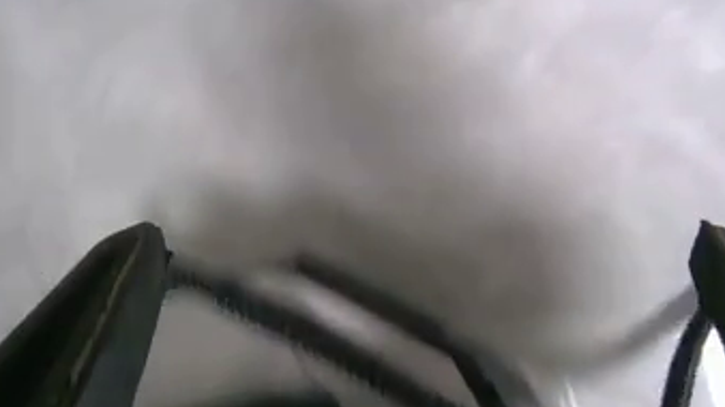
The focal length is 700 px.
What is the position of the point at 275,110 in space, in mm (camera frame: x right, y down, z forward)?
(-90, -97, 754)

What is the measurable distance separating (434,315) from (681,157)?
276mm

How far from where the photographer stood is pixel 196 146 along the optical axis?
78.3 centimetres

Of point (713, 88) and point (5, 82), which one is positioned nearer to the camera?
point (713, 88)

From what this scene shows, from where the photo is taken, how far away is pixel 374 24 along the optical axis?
0.720m

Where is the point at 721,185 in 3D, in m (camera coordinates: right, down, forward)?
(0.324, -0.016, 0.624)

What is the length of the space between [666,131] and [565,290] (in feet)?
0.565

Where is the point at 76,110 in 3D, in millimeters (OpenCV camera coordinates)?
(-331, -106, 832)

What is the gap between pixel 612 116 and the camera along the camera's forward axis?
0.651 meters

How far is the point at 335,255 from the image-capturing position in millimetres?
735

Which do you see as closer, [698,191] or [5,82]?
[698,191]

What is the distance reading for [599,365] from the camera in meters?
0.659

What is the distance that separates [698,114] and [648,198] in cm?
8.5

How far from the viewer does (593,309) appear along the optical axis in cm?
65.9

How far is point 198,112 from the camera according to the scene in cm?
78.3

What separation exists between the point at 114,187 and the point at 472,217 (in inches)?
16.30

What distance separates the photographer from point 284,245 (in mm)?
753

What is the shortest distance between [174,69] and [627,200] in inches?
19.52

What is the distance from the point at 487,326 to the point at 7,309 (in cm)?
59.2

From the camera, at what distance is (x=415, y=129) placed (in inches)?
27.81
